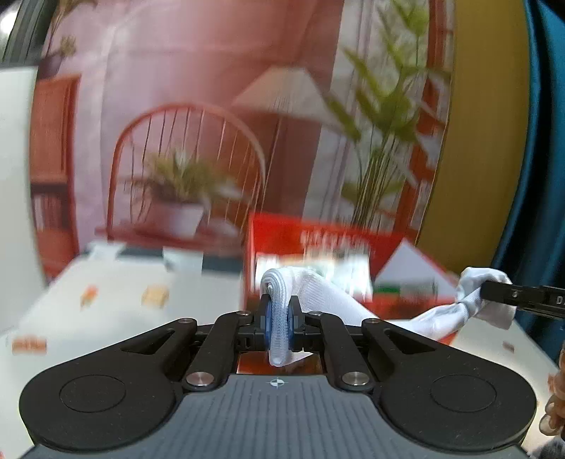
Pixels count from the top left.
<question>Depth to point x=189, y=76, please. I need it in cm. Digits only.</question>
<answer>50.7</answer>
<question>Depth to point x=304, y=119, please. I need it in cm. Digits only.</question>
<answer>59.1</answer>
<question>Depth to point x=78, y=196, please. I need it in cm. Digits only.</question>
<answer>57.0</answer>
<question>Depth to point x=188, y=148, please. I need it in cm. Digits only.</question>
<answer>58.2</answer>
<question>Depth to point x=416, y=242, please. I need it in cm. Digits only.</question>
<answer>78.0</answer>
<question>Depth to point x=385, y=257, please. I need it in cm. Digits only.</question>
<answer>50.1</answer>
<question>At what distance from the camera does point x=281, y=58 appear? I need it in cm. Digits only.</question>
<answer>52.2</answer>
